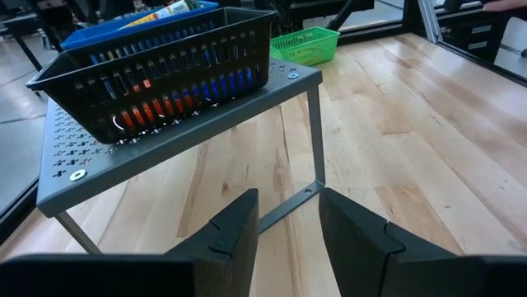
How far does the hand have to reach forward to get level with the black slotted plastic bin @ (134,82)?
Around 6.9 centimeters to go.
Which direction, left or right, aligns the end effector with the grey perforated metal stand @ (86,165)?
left
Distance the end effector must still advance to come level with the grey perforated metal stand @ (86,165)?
5.6 centimeters more.
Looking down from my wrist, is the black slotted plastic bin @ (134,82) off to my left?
yes
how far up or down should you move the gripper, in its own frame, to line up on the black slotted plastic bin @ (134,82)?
It's 4.0 centimeters up.
